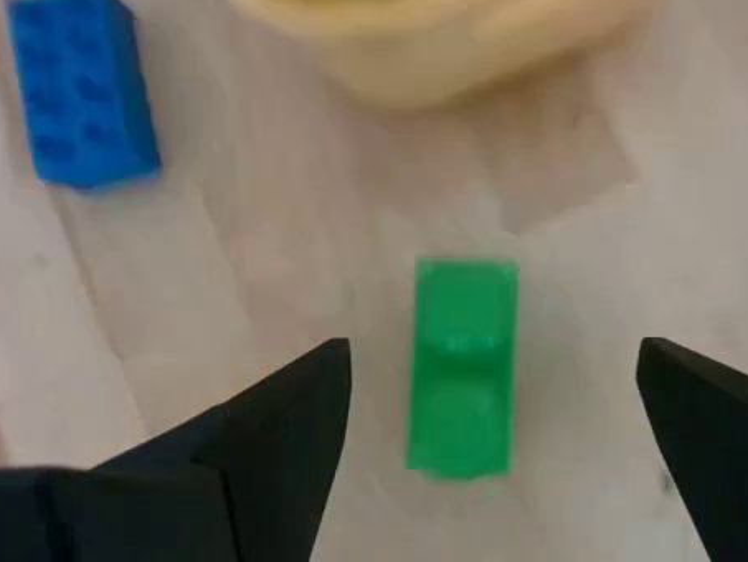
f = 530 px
Question: How far off is the green block at (466, 364) from whoever took this picture?
(a) 0.297 m
(b) 0.149 m
Answer: b

Question: Length of the straight line joining the blue block at (81, 81) and the green block at (466, 364)?
(a) 0.295 m
(b) 0.148 m
(c) 0.589 m
Answer: b

Question: Tell me how wide the green block at (466, 364) is.
(a) 0.064 m
(b) 0.013 m
(c) 0.029 m
Answer: c

Question: What's the end-to-end length of the green block at (466, 364)?
(a) 0.187 m
(b) 0.089 m
(c) 0.061 m
(d) 0.129 m
Answer: c

